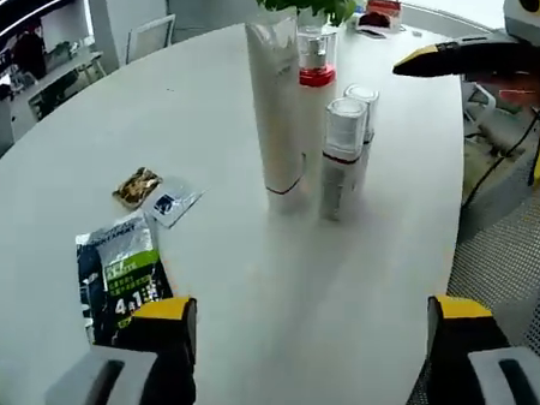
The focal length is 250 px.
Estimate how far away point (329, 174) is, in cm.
21.0
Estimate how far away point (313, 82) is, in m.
0.21
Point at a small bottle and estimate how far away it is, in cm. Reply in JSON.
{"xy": [347, 113], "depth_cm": 17.3}
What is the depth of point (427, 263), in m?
0.22
